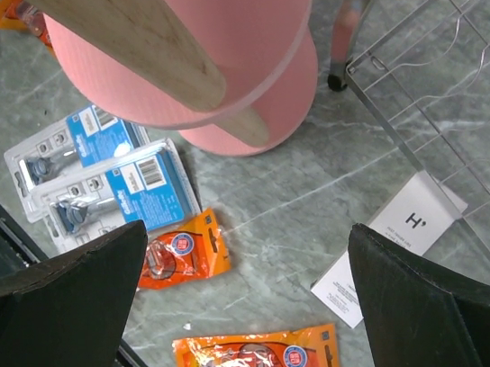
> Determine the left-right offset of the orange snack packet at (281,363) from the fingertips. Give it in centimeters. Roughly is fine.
3 centimeters to the right.
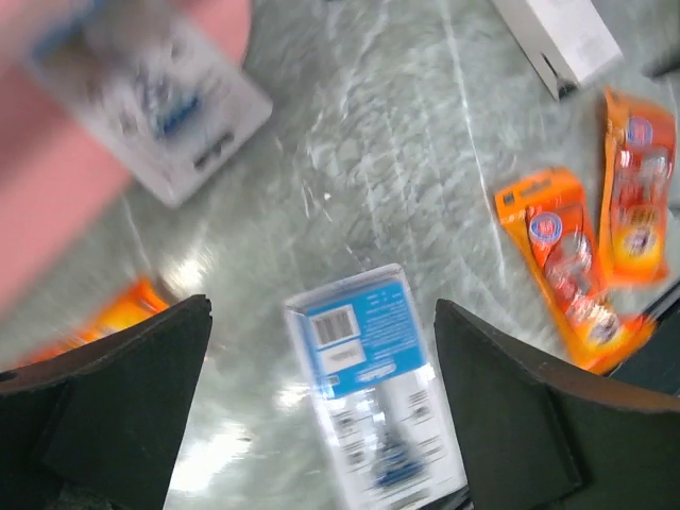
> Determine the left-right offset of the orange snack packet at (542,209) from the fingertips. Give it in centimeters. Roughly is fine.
18 centimeters to the right.
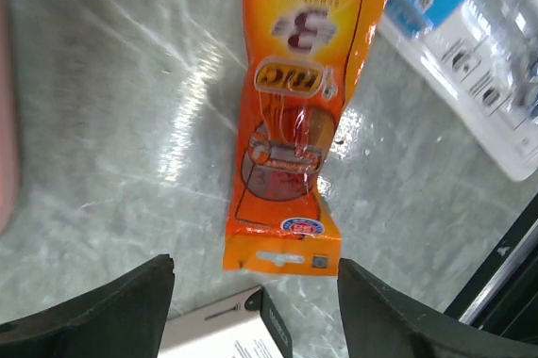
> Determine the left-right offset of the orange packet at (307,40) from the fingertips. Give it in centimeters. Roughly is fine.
2 centimeters to the right.
